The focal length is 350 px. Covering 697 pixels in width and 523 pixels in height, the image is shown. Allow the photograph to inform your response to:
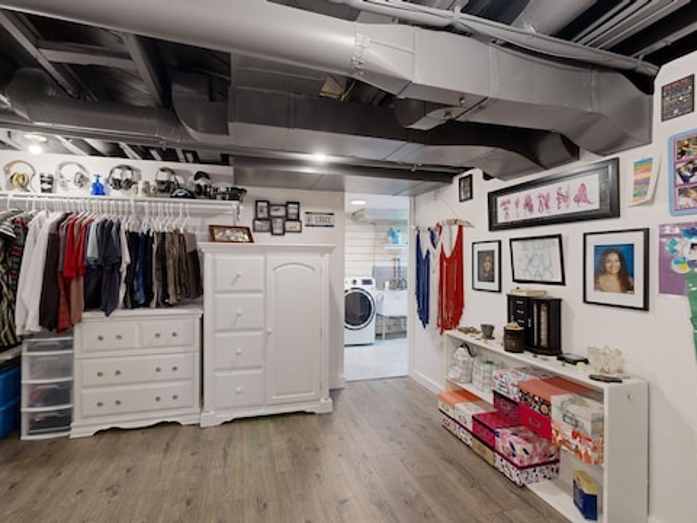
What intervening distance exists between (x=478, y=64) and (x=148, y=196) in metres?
2.78

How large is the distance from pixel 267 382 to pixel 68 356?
61.2 inches

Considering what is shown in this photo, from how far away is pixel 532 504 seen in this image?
6.60 feet

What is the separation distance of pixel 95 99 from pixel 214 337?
192 centimetres

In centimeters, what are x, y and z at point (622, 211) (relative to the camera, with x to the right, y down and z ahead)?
(149, -27, 198)

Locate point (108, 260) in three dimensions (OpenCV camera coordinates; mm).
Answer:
(-1859, -6, 2567)

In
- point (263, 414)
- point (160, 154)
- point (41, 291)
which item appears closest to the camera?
point (41, 291)

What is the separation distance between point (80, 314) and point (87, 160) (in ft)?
4.64

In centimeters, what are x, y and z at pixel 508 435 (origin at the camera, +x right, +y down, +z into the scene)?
(101, 110, 225)

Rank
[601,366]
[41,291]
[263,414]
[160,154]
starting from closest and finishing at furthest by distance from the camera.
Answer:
[601,366] → [41,291] → [263,414] → [160,154]

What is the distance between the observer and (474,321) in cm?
314

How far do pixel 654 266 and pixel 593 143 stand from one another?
724 millimetres

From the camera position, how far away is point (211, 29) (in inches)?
44.9

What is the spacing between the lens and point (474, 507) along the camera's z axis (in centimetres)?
196

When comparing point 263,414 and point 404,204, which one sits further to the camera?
point 404,204

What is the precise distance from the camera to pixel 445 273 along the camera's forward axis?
3.46 metres

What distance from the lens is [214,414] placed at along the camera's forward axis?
2.80 m

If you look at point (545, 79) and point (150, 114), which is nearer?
point (545, 79)

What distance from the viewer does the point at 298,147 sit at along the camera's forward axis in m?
2.32

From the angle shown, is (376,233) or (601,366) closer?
(601,366)

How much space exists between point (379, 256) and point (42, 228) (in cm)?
515

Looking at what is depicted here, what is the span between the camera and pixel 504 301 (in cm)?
280

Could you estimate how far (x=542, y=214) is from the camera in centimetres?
246
